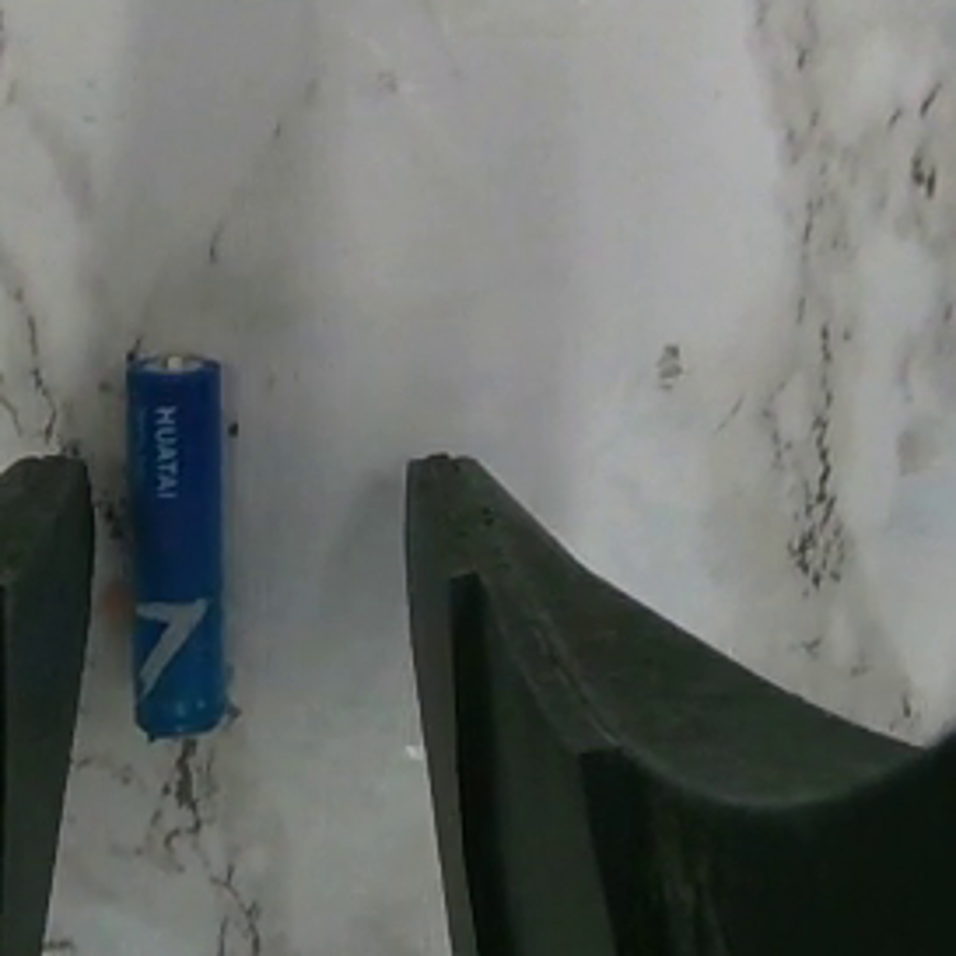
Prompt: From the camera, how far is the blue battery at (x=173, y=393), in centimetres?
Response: 15.0 centimetres

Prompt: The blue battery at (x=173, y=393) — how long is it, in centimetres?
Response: 4.4 centimetres

